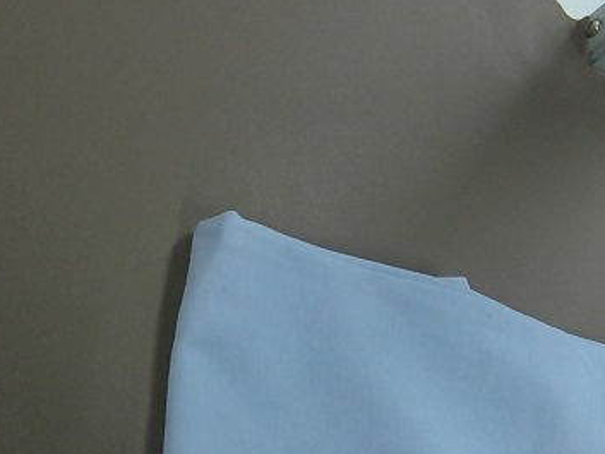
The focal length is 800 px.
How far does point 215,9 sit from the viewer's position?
1.039ft

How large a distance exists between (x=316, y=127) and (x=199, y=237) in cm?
7.7

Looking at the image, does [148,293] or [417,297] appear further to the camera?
[417,297]

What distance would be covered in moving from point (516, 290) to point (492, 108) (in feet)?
0.298

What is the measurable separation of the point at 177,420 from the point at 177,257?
0.055m

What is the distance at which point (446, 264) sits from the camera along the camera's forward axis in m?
0.320

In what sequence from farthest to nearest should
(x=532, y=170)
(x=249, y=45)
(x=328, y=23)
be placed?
(x=532, y=170) > (x=328, y=23) > (x=249, y=45)

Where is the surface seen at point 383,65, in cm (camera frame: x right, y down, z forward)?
(3.4, -6.9, 35.2)

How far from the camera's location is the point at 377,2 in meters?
0.369

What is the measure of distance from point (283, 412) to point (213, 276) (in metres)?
0.050

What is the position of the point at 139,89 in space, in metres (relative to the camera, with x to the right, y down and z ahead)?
(-0.057, -0.048, 0.282)

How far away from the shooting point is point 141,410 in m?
0.232

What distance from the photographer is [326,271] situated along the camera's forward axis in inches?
11.33

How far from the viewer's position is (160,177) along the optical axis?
10.65 inches

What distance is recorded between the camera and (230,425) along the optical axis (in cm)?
24.2

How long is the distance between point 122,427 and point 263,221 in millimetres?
92

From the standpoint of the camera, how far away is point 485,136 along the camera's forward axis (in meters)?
0.367

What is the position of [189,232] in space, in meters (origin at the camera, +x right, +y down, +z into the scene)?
(-0.038, 0.002, 0.267)

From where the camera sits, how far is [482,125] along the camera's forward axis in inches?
14.51

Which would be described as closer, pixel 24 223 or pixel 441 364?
pixel 24 223

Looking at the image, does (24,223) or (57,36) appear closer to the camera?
(24,223)

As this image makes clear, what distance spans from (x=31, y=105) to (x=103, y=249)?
0.054m

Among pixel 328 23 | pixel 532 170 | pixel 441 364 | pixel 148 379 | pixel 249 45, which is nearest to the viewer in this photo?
pixel 148 379
